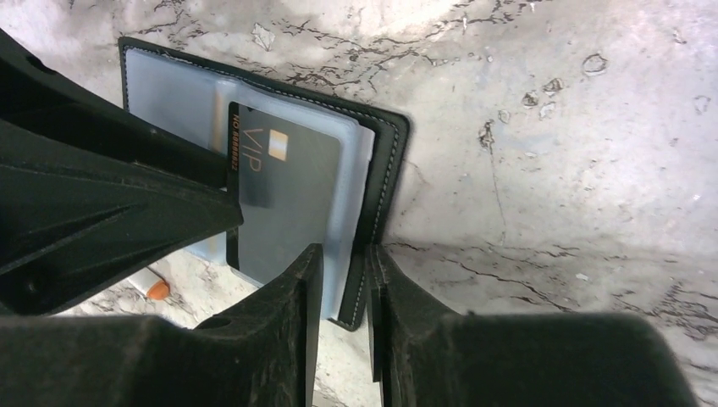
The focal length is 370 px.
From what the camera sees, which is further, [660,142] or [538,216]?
[538,216]

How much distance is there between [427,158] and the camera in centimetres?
13.7

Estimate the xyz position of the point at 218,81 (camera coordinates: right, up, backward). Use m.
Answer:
(-0.060, 0.052, -0.153)

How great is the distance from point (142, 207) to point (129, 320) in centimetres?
10.9

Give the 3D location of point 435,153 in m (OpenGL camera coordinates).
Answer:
(0.027, 0.019, -0.134)

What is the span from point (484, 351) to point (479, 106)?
10.6 cm

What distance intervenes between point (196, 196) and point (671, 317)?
16.6 centimetres

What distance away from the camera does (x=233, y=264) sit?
187 mm

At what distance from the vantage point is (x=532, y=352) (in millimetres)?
32

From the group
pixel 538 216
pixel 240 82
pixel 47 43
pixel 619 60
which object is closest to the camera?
pixel 619 60

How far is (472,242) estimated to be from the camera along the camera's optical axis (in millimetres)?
139

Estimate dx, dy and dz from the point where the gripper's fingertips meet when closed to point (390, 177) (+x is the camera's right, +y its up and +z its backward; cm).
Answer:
(1.8, 2.9, 0.7)

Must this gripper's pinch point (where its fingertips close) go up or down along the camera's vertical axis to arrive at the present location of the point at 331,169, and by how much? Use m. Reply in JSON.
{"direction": "up", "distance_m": 0.033}

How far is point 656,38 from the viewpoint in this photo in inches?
3.84

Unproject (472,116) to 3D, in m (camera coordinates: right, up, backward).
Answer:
(0.038, 0.030, -0.125)

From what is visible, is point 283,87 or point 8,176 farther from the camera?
point 283,87

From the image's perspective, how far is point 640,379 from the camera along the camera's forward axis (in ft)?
0.10

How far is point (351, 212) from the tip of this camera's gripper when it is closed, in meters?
0.02

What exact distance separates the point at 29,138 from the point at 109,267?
51 mm

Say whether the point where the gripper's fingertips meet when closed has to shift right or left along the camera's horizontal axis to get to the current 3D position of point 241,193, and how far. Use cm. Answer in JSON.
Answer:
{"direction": "left", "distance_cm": 4.8}

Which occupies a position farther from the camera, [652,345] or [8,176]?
[8,176]

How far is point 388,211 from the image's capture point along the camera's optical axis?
0.15 m

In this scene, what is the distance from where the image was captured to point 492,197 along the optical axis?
0.427 ft

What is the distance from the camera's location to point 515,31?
11.1 centimetres

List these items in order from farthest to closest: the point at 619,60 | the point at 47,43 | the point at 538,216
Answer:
1. the point at 47,43
2. the point at 538,216
3. the point at 619,60

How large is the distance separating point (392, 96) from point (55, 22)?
0.21 m

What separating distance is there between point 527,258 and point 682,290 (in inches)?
1.79
